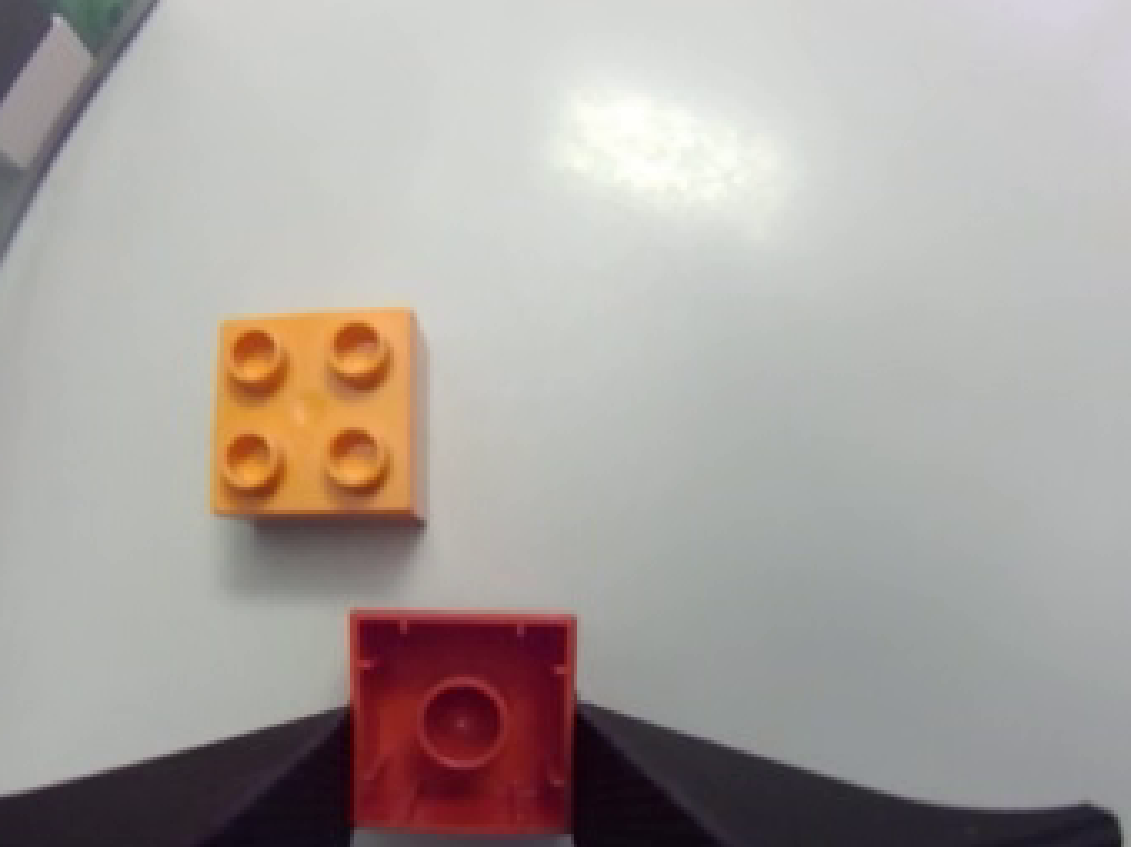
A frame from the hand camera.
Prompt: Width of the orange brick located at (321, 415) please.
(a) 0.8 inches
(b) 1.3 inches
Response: (b) 1.3 inches

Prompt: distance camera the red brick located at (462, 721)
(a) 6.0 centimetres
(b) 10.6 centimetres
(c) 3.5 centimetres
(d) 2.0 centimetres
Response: (b) 10.6 centimetres

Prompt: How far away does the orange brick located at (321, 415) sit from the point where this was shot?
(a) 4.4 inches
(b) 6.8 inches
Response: (a) 4.4 inches

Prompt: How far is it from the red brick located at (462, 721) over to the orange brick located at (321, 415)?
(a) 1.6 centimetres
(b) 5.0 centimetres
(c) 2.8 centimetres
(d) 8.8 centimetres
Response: (b) 5.0 centimetres

